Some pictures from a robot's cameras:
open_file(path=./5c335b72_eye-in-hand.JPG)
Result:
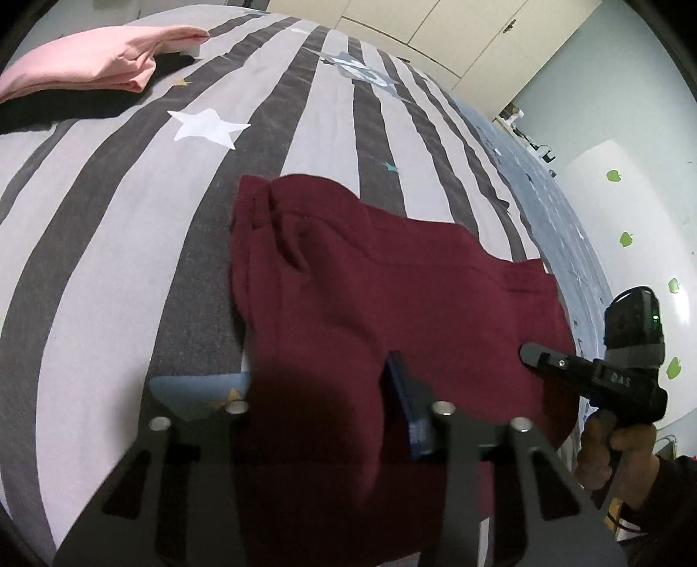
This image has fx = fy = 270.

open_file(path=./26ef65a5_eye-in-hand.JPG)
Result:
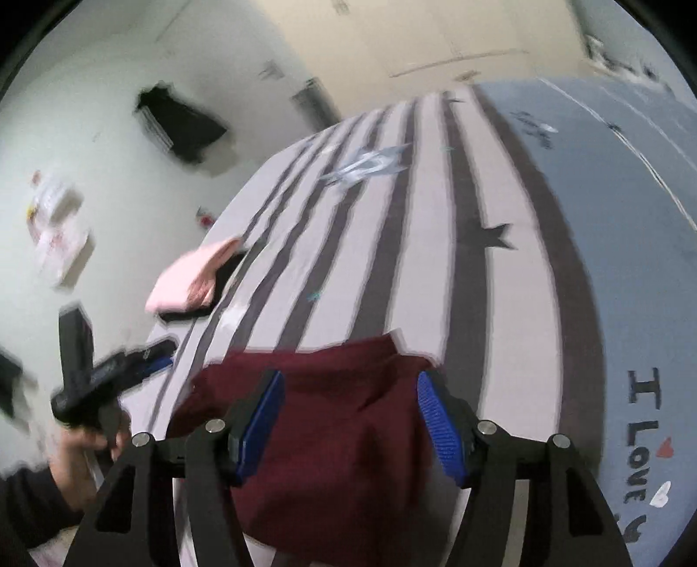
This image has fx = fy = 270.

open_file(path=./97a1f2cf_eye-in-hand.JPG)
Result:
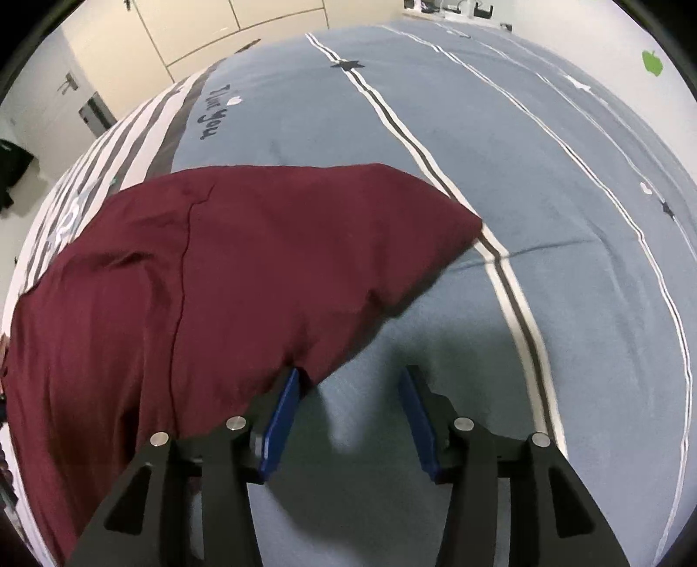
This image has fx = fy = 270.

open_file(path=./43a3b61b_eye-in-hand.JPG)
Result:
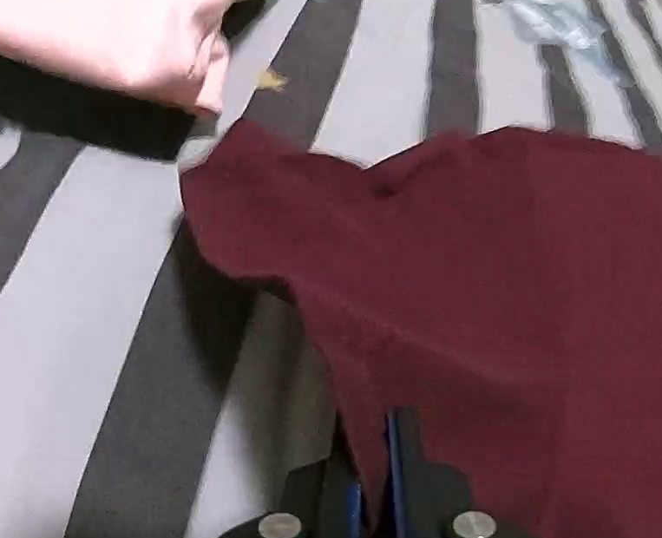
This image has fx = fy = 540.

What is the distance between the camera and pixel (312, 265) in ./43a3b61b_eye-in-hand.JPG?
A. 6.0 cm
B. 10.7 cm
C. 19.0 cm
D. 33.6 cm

C

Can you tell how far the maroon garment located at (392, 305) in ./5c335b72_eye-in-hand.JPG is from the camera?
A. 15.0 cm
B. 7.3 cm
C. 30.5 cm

A

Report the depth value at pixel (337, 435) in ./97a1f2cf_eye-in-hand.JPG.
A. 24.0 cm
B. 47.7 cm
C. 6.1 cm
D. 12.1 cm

D

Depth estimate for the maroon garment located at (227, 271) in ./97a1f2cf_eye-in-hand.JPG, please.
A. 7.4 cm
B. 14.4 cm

B

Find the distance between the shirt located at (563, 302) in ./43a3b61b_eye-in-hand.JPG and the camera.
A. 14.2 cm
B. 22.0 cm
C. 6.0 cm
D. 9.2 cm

B

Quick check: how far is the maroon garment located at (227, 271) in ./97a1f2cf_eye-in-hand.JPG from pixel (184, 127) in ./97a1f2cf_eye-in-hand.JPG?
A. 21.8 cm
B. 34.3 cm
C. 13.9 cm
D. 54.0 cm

B

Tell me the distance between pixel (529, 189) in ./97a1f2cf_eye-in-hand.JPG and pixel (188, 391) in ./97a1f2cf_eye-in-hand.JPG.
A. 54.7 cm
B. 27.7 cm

B

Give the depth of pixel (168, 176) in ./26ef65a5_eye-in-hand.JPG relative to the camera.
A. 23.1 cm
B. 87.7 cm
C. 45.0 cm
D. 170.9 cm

D

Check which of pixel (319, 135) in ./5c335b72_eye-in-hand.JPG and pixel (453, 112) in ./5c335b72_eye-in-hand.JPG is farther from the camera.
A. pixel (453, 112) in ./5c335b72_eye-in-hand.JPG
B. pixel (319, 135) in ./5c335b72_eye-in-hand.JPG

A

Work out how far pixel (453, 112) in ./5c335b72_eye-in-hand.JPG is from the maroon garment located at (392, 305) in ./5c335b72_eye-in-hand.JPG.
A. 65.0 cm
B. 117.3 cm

A

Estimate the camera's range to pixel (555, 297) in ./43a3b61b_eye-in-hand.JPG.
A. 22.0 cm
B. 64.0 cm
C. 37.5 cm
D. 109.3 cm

A

